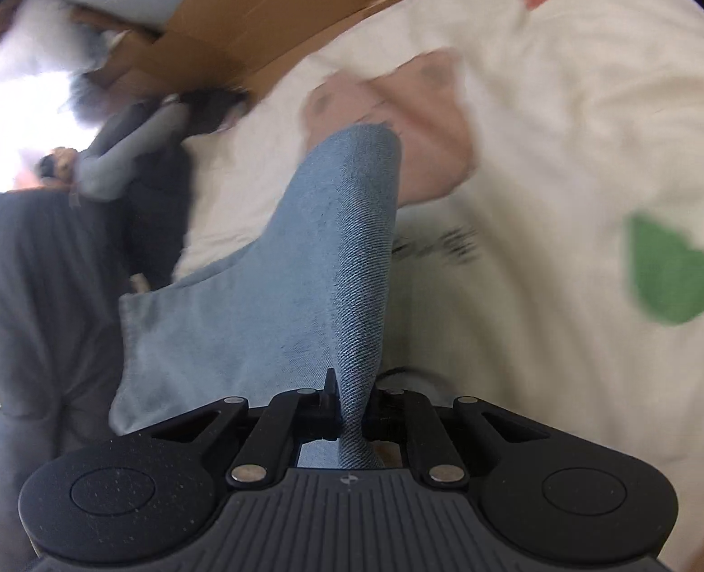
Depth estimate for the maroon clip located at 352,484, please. Not in view
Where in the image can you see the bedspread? 558,180
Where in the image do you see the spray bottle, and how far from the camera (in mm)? Not visible
